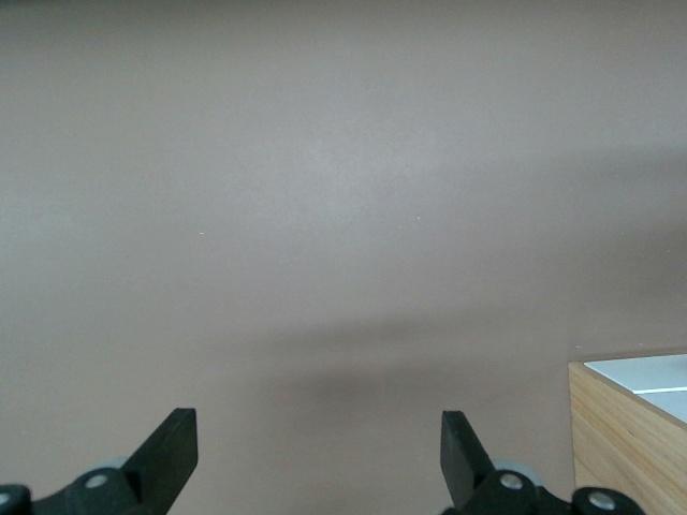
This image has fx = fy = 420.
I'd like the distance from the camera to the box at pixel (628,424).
roughly 41.6 cm
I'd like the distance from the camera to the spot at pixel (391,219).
roughly 51.9 cm
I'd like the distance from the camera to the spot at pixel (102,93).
roughly 51.4 cm
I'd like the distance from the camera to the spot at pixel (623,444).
roughly 42.6 cm
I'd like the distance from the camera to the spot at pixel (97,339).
roughly 54.1 cm
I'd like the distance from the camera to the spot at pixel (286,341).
roughly 53.5 cm
